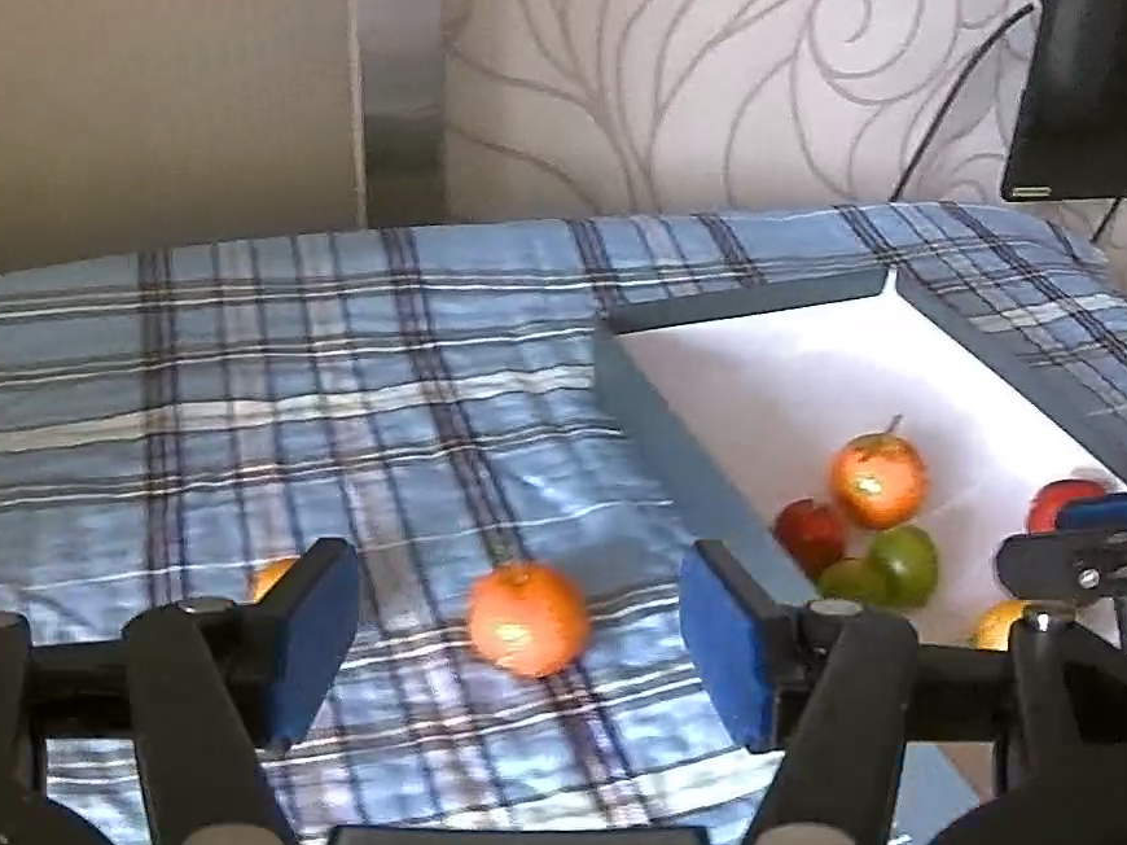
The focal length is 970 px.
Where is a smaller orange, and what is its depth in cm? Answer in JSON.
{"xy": [526, 618], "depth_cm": 29.6}
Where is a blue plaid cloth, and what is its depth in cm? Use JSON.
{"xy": [73, 449], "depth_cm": 38.7}
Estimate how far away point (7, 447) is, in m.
0.384
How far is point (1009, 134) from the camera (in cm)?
77.7
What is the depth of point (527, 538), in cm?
35.9
